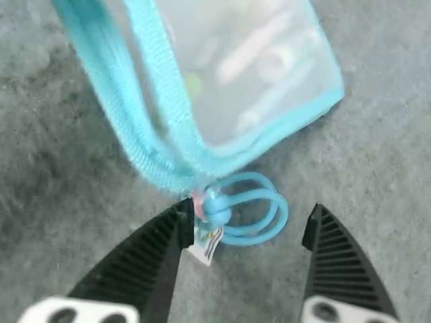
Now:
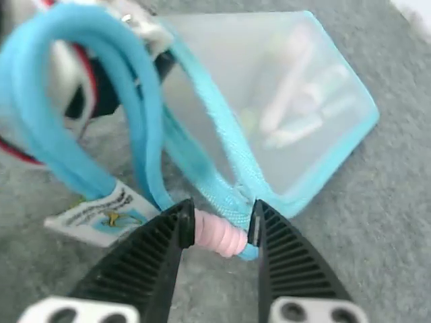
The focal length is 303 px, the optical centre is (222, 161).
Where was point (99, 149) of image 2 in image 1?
[69, 61]
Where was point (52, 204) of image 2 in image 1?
[20, 117]
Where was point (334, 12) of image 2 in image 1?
out of view
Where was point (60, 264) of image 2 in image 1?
[33, 179]
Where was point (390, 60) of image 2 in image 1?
out of view
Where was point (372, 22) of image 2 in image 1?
out of view
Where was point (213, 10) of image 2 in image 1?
out of view
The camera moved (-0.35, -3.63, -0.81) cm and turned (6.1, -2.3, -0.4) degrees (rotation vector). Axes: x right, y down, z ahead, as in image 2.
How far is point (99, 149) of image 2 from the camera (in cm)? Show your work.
In image 1: (69, 61)
Lens distortion: small
Without the rotation = (69, 61) rotated by (-6.1, 2.3, 0.4) degrees = (89, 96)
Shift in y = 96 - 149 = -53 px
Pixels from centre = 96 - 161 = -65 px
Depth = (focal length * move down - pixels from centre * move ahead) / shift = (303 * (-3.63) - (-65) * (-0.81)) / (-53) = (-1099.89 - 52.65) / (-53) = -1152.54 / (-53) = 21.7 cm
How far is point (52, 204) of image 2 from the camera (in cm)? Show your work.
In image 1: (20, 117)
Lens distortion: small
Without the rotation = (20, 117) rotated by (-6.1, 2.3, 0.4) degrees = (39, 149)
Shift in y = 149 - 204 = -55 px
Pixels from centre = 149 - 161 = -12 px
Depth = (focal length * move down - pixels from centre * move ahead) / shift = (303 * (-3.63) - (-12) * (-0.81)) / (-55) = (-1099.89 - 9.72) / (-55) = -1109.61 / (-55) = 20.2 cm
